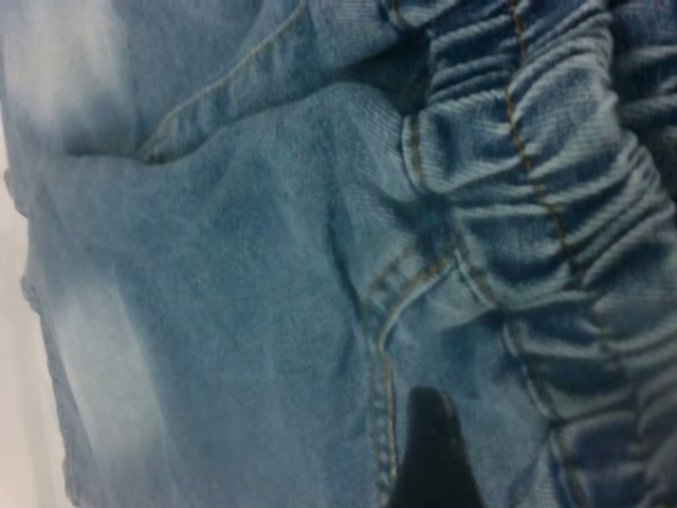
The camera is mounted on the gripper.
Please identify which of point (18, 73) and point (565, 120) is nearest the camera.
point (565, 120)
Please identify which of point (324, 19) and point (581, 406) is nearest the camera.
point (581, 406)
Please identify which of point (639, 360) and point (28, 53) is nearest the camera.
point (639, 360)
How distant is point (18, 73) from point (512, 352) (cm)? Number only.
37.8
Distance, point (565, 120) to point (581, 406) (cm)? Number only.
5.4
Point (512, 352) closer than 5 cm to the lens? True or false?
false
